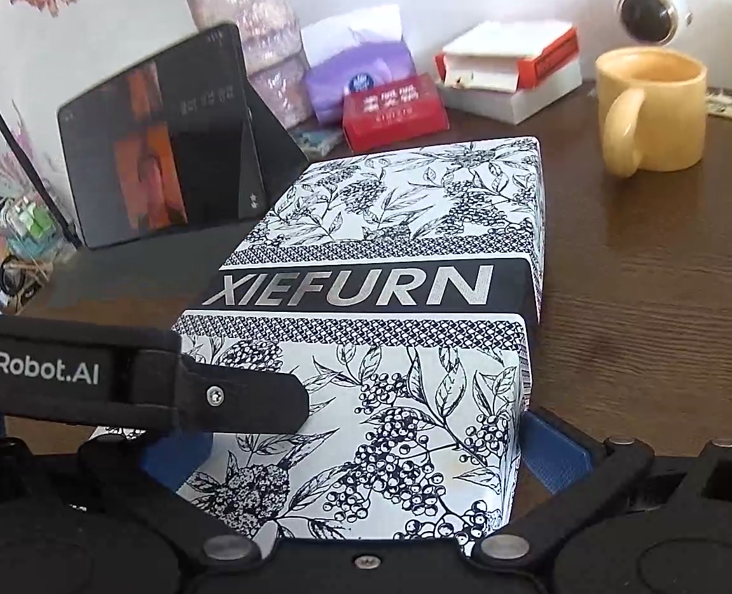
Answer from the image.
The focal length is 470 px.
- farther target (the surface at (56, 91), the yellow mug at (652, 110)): the surface at (56, 91)
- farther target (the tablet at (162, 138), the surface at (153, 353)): the tablet at (162, 138)
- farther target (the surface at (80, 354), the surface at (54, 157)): the surface at (54, 157)
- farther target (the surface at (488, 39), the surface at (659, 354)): the surface at (488, 39)
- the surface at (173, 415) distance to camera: 7.9 cm
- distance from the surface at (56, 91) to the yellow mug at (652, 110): 132.9 cm
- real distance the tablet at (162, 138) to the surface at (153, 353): 41.3 cm
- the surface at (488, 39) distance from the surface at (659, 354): 37.0 cm
